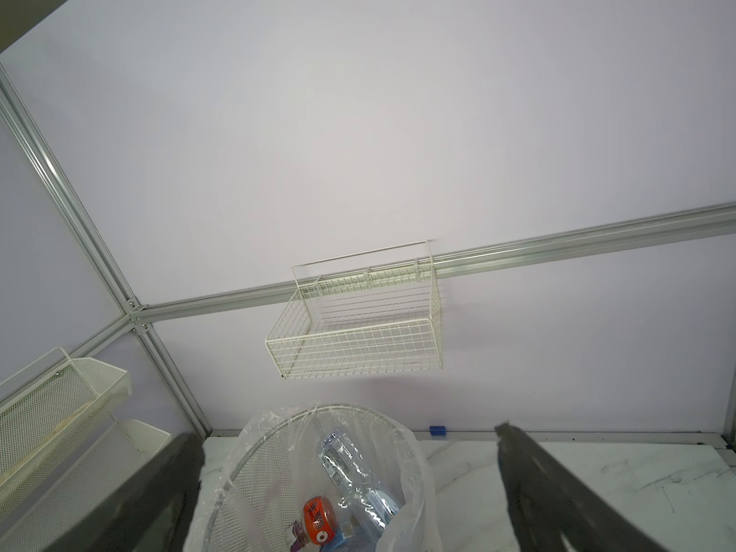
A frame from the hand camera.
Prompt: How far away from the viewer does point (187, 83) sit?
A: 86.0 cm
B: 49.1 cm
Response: B

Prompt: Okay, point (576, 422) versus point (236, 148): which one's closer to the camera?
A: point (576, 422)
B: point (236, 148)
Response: B

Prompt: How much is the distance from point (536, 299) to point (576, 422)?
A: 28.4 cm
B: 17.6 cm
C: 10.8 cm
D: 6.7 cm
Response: A

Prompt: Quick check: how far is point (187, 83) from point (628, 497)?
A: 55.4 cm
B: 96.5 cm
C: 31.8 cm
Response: B

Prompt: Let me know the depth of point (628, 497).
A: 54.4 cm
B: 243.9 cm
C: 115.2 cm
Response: A

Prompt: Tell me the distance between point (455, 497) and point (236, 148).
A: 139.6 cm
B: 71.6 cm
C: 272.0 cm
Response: B

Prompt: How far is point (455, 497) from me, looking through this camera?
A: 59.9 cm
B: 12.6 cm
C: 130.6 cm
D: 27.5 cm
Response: A

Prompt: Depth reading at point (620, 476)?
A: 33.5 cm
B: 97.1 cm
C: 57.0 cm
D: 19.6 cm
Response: C

